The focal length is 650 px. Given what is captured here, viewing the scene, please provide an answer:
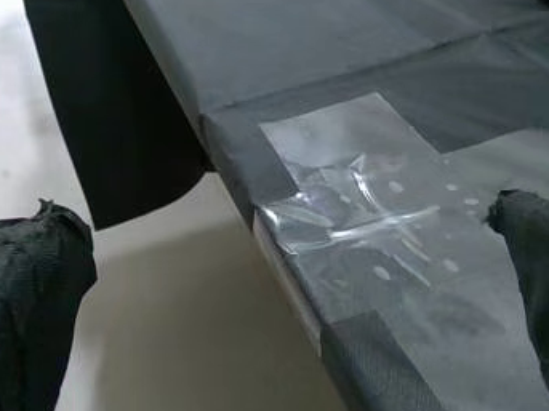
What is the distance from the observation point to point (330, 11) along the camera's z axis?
0.334 m

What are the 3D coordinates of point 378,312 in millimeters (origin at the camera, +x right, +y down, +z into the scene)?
(29, 30, 185)

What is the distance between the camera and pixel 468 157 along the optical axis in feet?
0.770

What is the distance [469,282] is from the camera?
0.191 m

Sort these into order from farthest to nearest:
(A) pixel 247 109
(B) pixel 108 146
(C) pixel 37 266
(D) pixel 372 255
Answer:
(B) pixel 108 146, (A) pixel 247 109, (D) pixel 372 255, (C) pixel 37 266

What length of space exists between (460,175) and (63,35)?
2.073 ft

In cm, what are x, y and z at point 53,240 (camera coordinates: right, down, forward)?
(-3.0, 0.5, 8.8)

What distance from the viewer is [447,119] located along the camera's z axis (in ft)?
0.834

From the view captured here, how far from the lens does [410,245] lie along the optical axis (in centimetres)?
20.4

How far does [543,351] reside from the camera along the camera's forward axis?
0.308ft

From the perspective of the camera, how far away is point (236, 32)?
0.325 meters

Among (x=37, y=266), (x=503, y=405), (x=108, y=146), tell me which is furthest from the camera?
(x=108, y=146)

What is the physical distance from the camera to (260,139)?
25.4 centimetres

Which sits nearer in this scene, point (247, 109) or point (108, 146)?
point (247, 109)

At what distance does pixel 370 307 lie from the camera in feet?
0.610

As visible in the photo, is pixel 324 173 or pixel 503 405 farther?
pixel 324 173

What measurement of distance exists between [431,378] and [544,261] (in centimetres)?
8.4

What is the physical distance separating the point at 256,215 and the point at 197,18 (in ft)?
0.521

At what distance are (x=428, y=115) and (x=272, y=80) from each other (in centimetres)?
7.1

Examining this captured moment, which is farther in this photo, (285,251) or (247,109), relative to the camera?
(247,109)

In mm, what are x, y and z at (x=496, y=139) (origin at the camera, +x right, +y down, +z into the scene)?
(82, -24, 242)

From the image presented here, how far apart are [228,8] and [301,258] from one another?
192mm
